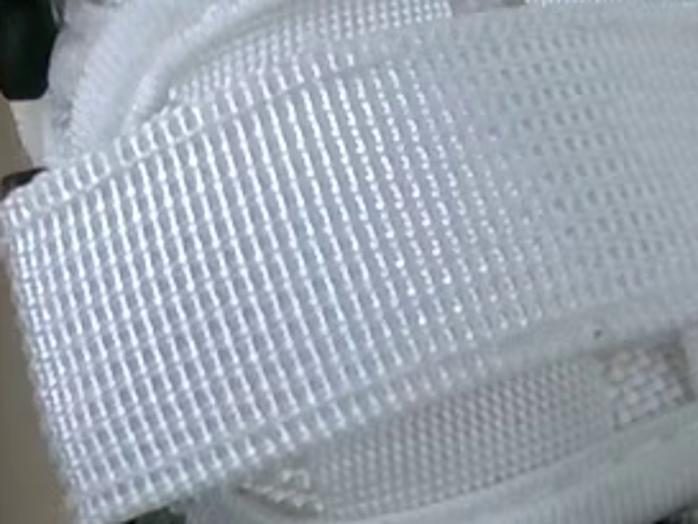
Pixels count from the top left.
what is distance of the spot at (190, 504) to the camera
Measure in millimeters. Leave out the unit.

62

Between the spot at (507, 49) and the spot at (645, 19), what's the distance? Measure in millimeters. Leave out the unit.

11

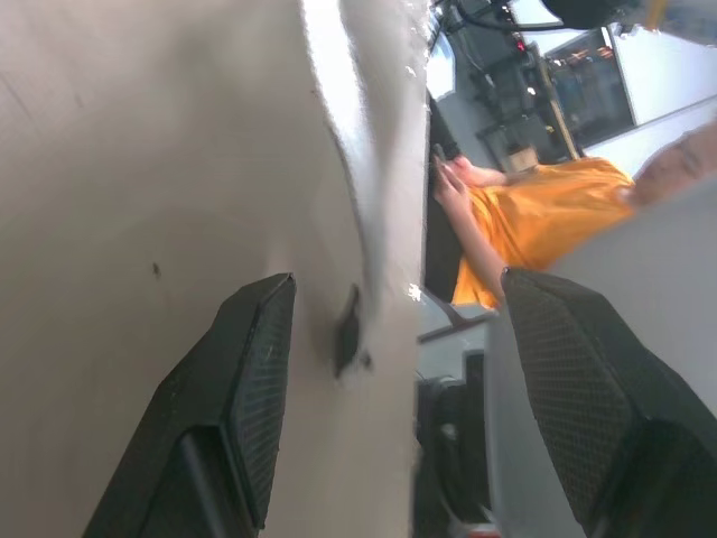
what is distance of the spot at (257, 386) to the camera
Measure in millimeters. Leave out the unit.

71

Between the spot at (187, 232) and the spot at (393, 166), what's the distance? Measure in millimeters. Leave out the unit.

128

